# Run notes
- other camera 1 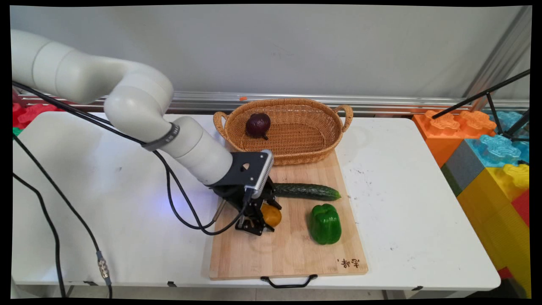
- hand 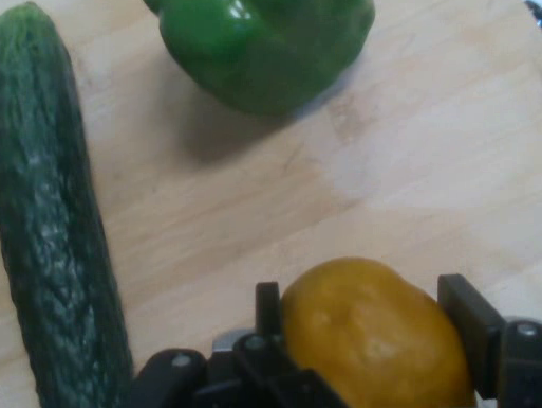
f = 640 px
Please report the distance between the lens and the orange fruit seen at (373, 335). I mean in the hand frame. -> 6.2 inches.
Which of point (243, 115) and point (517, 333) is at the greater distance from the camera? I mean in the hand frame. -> Point (243, 115).
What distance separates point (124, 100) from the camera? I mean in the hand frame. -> 11.0 inches.
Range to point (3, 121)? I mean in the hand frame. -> 9.5 inches.
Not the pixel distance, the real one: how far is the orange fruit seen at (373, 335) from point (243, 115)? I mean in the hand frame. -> 5.4 inches.
